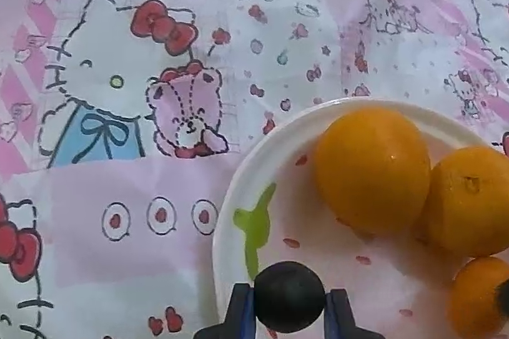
If a fog effect that thickens with distance were added to this image, which of the small dark round fruit at 290,298 or the large orange at 370,160 would look more washed out?
The large orange.

Suppose the right arm holds the large orange at 370,160 and the left arm holds the small dark round fruit at 290,298, each across its width. Which arm has its fingers farther apart, left arm or right arm?
Right arm.

If the large orange at 370,160's image x-coordinate (increasing rightward) were mistakenly reported using the small dark round fruit at 290,298's, would the value be too large or too small?
Too small.

Which side of the large orange at 370,160, left or right in the image, would need padding to protect it from a sideways knock against the small dark round fruit at 290,298?
Left.

Pulled directly away from the camera, would the large orange at 370,160 lead the way ahead of the small dark round fruit at 290,298?
Yes.

